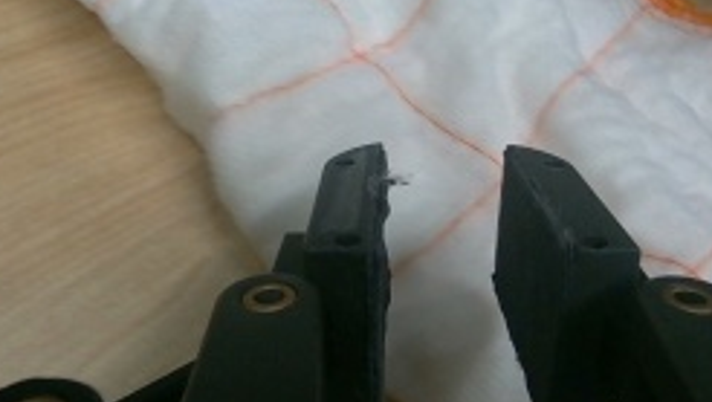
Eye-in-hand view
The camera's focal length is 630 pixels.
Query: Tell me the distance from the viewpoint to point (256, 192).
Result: 12.4 cm
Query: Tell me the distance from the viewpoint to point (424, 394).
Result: 11.4 cm
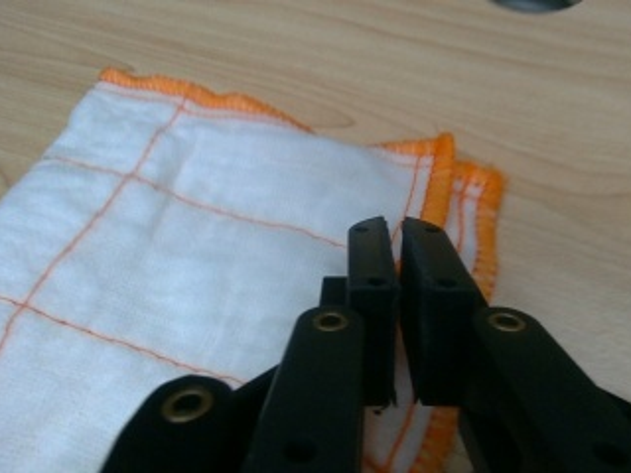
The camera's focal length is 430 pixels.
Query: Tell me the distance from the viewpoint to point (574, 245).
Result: 11.9 cm
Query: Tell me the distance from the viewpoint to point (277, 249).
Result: 12.7 cm
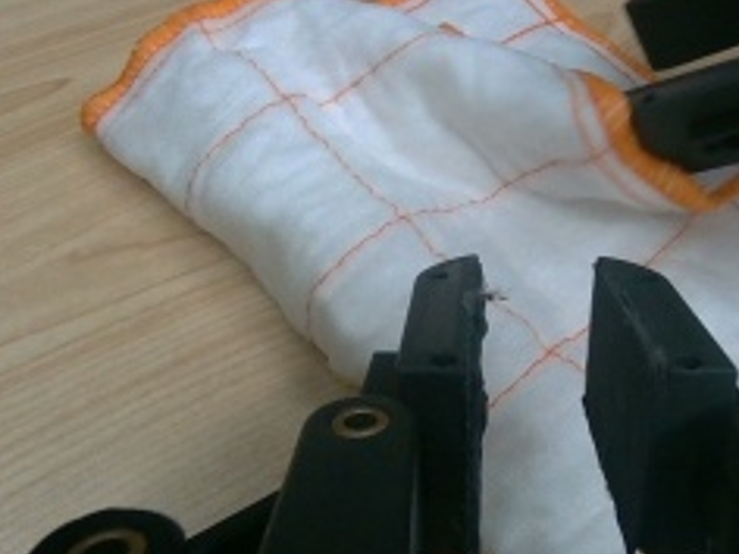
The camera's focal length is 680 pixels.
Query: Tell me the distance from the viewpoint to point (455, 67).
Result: 16.9 cm
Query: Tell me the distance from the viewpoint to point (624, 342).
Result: 8.3 cm
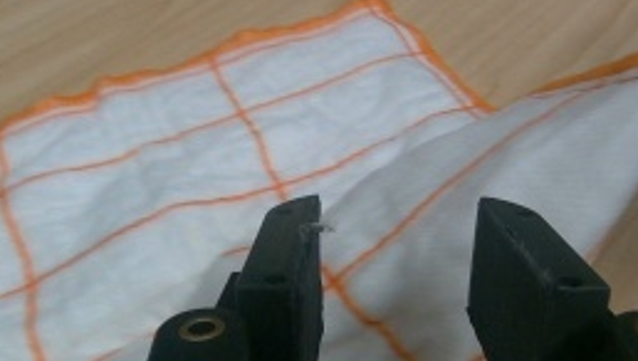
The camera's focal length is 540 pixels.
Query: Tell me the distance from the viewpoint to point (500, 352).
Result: 8.6 cm
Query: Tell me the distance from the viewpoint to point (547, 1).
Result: 29.0 cm
